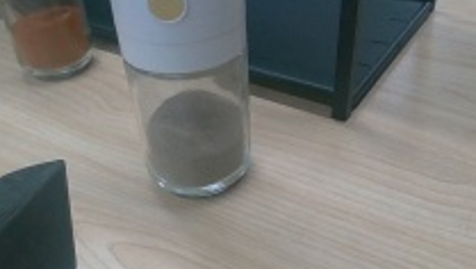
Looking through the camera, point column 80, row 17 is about 0.400 m away.
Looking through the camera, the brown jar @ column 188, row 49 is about 0.223 m away.
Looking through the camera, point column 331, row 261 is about 0.244 m away.
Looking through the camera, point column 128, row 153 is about 0.323 m away.
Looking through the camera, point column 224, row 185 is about 0.277 m away.
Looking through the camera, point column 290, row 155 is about 0.312 m away.
